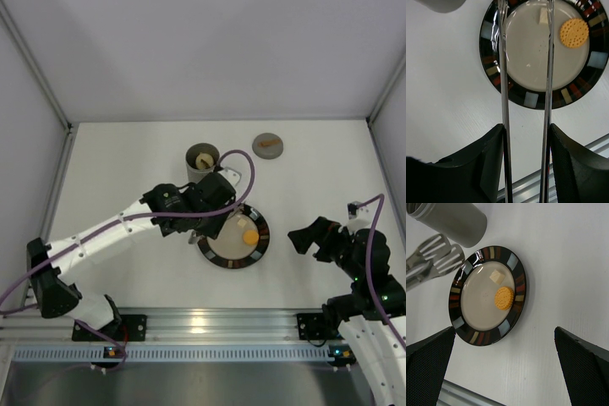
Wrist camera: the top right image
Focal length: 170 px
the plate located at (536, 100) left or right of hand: Right
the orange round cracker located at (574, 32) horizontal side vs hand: Right
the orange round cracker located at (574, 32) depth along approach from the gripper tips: 200 mm
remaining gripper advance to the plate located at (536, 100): 133 mm
